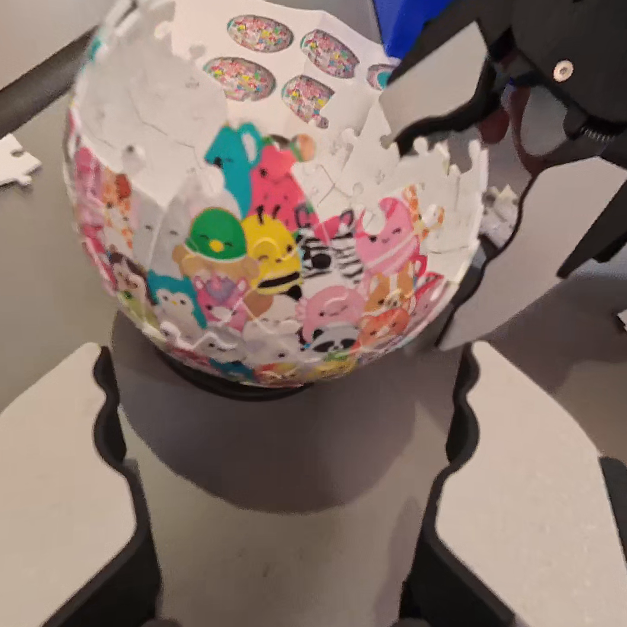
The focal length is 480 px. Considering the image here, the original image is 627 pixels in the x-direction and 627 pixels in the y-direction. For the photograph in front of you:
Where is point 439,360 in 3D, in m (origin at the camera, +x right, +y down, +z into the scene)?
(0.060, 0.026, 0.233)

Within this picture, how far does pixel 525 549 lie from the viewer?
6.6 cm

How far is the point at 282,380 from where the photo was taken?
148mm

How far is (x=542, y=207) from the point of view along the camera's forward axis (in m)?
0.191

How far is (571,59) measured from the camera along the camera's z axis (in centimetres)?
18.4

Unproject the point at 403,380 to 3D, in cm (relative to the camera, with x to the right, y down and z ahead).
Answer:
(4.1, 3.4, 22.0)

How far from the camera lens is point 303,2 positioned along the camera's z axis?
1.311 feet

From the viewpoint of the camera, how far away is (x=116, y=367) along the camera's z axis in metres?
0.187

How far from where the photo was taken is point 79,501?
71 millimetres

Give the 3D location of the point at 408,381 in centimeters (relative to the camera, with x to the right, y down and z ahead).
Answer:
(4.3, 3.5, 22.1)

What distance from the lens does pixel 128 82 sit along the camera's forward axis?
124 millimetres

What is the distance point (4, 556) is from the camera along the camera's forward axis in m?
0.062
